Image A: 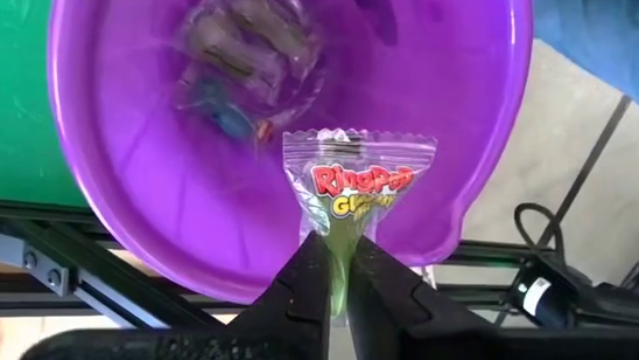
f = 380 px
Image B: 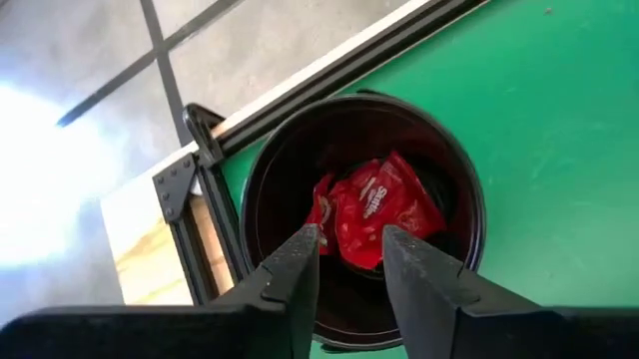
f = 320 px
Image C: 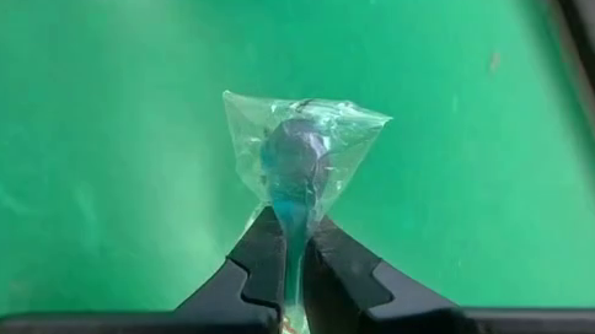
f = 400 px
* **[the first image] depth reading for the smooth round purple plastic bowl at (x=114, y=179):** 117 millimeters.
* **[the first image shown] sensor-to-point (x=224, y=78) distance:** 221 millimeters.
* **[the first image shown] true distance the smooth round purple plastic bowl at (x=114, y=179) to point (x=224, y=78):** 120 millimeters.
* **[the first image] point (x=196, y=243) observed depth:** 145 millimeters.
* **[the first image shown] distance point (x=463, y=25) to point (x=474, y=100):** 31 millimeters.
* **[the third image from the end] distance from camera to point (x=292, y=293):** 68 millimeters.
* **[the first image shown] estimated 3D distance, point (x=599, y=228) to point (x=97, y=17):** 2471 millimeters.
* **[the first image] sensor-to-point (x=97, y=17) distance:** 97 millimeters.
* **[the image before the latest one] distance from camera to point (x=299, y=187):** 252 millimeters.
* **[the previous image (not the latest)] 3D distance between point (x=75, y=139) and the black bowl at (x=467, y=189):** 2111 millimeters.
